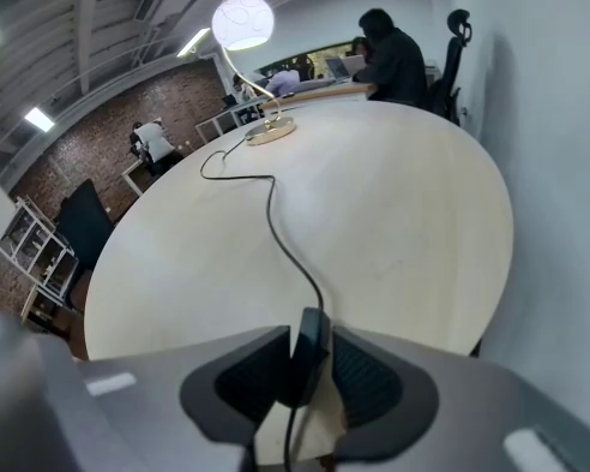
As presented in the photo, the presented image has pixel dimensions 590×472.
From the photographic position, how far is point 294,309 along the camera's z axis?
13.5 cm

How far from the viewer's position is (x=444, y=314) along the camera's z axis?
0.094 m

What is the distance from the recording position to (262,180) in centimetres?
29.7

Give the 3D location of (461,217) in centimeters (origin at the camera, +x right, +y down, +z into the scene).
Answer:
(16.1, -1.9, 13.6)

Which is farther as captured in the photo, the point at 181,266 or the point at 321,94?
the point at 321,94

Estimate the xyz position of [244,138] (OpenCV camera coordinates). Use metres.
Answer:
(-0.171, -0.320, 0.554)

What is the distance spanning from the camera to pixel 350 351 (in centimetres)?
7.6

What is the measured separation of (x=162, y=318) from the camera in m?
0.168

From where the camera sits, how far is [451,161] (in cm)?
19.5

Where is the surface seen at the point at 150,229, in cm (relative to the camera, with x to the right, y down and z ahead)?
(-30.8, -1.5, 33.4)

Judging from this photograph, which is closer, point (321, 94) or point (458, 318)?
point (458, 318)

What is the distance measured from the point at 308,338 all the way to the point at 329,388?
0.113 feet

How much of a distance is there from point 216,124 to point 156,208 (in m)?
3.405

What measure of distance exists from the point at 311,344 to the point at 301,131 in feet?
1.549

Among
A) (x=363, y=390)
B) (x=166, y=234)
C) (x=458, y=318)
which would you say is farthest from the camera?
(x=166, y=234)

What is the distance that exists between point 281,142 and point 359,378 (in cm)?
45.8

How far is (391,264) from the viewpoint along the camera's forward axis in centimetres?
13.2

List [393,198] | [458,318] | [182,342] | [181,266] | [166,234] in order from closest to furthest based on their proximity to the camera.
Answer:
[458,318] < [182,342] < [393,198] < [181,266] < [166,234]

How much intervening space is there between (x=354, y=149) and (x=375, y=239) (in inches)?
7.87

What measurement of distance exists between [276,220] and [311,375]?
161mm

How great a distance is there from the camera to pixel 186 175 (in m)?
0.499

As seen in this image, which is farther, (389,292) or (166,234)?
(166,234)

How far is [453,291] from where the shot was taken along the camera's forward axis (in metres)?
0.100
